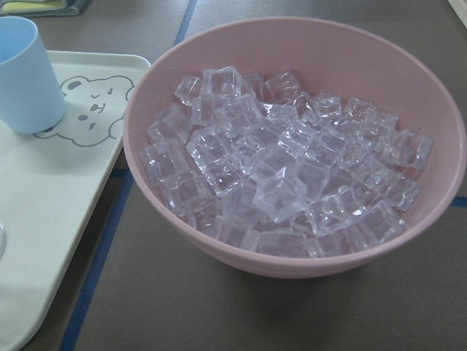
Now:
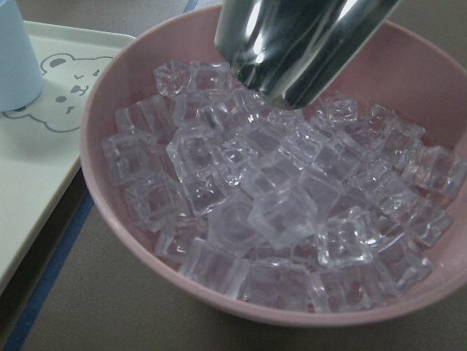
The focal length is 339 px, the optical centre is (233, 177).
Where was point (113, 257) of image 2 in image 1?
[148, 247]
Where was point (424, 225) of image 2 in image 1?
[399, 195]
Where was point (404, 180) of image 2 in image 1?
[382, 160]
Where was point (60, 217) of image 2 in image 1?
[98, 218]
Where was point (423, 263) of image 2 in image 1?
[399, 223]
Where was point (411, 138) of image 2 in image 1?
[386, 125]
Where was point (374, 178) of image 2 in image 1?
[357, 161]
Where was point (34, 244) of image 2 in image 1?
[79, 243]
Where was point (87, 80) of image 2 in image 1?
[103, 98]
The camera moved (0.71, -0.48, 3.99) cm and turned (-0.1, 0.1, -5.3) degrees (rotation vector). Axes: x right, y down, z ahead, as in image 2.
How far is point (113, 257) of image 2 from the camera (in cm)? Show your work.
Match in image 1: (148, 247)
Lens distortion: small
Without the rotation = (148, 247) rotated by (0.1, -0.1, 5.3) degrees = (141, 238)
Parallax in x = 141 - 113 = 28 px
Pixels from centre = 141 - 233 = -92 px
Depth = (focal length × move right - pixels from centre × move ahead) / parallax = (339 × 0.71 - (-92) × 3.99) / 28 = (240.69 - (-367.08)) / 28 = 607.77 / 28 = 21.7 cm
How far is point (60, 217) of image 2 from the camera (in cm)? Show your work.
Match in image 1: (98, 218)
Lens distortion: small
Without the rotation = (98, 218) rotated by (0.1, -0.1, 5.3) degrees = (94, 205)
Parallax in x = 94 - 60 = 34 px
Pixels from centre = 94 - 233 = -139 px
Depth = (focal length × move right - pixels from centre × move ahead) / parallax = (339 × 0.71 - (-139) × 3.99) / 34 = (240.69 - (-554.61)) / 34 = 795.3 / 34 = 23.4 cm
